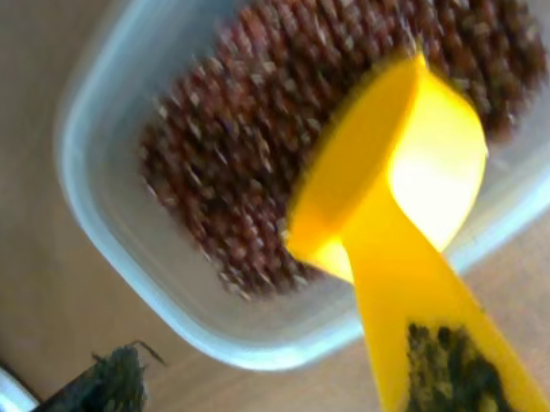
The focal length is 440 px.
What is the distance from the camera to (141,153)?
16.7 centimetres

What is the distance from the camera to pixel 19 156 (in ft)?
0.81

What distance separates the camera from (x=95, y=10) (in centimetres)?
20.9

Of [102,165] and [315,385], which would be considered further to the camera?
[315,385]

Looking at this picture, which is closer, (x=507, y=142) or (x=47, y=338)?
(x=507, y=142)

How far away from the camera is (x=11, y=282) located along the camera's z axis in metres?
0.28

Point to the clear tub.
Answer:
(114, 118)

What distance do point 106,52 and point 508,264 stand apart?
0.18m

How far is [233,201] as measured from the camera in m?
0.17

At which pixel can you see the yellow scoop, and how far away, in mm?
(410, 170), 108 mm

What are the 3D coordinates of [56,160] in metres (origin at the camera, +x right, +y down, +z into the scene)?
(-0.121, -0.025, 0.241)

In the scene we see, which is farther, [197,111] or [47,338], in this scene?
[47,338]

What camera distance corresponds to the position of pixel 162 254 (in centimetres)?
16.2

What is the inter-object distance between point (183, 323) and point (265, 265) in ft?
0.12

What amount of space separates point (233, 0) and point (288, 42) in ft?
0.07

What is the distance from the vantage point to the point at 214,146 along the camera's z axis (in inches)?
6.52

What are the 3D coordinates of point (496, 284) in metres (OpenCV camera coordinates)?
(0.097, 0.034, 0.191)

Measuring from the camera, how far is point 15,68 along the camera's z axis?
0.760 ft

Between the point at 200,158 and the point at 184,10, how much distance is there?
0.176 feet
